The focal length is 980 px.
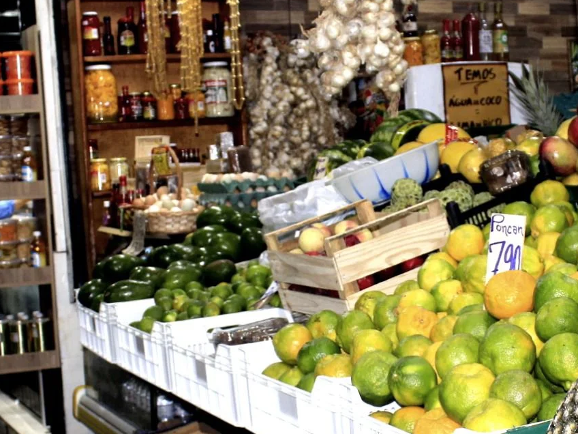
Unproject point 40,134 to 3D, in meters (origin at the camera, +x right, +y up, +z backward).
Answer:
(-1.36, 0.45, -5.45)

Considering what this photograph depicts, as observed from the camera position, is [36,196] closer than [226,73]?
Yes

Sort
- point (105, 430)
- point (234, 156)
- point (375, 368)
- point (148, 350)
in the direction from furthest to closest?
1. point (234, 156)
2. point (105, 430)
3. point (148, 350)
4. point (375, 368)

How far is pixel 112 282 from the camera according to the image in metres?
4.50

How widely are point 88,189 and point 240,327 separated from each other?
4.50 meters

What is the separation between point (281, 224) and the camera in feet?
11.9

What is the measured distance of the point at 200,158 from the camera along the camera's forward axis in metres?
7.48

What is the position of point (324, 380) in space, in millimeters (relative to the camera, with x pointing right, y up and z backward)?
(82, -373, -2226)

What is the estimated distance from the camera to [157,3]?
534cm

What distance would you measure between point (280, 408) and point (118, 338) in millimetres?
1464

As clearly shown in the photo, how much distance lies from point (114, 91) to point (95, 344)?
3.37m

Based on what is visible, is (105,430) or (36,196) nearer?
(105,430)

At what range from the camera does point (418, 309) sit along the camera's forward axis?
238 cm

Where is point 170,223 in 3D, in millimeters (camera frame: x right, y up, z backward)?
(-619, -34, -5167)

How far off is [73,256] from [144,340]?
1965 millimetres

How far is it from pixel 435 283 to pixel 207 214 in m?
2.39

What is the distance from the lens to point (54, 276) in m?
5.38

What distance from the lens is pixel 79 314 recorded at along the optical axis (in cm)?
457

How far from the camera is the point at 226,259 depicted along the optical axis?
4.27 m

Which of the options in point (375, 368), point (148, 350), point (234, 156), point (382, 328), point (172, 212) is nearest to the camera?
point (375, 368)

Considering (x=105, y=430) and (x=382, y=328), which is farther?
(x=105, y=430)

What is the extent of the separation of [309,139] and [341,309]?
4.42 meters

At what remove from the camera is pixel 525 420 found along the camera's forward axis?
1.80 metres
